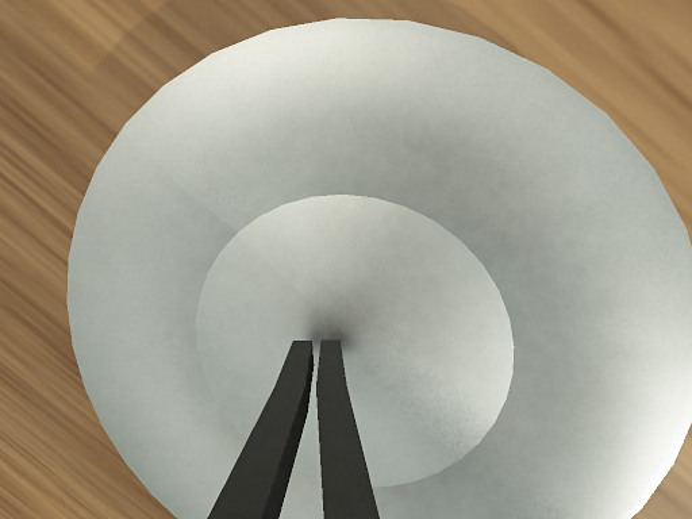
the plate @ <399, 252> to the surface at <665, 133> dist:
7.2 cm.
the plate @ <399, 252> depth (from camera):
9.3 cm.
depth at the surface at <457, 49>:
7.0 cm.
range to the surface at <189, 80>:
8.2 cm.
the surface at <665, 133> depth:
7.9 cm.
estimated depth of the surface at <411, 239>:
9.2 cm.
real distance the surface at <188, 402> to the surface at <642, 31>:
17.1 cm.
